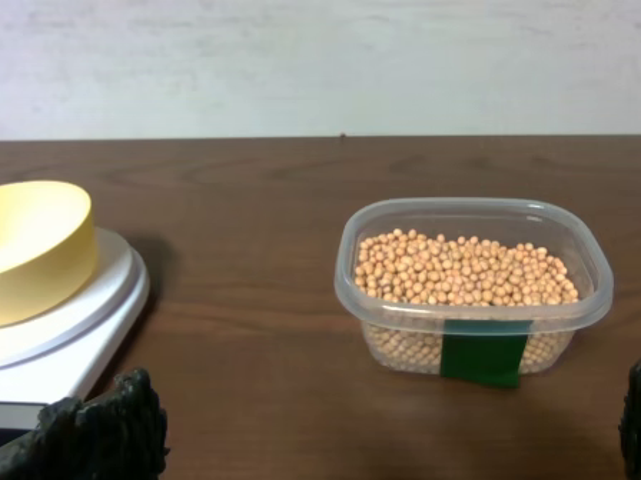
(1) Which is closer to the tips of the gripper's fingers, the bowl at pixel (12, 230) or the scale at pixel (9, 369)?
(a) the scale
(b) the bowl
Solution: a
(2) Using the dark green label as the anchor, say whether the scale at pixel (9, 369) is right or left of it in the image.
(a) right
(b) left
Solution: b
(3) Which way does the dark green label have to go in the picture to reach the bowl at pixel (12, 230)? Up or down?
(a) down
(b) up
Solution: b
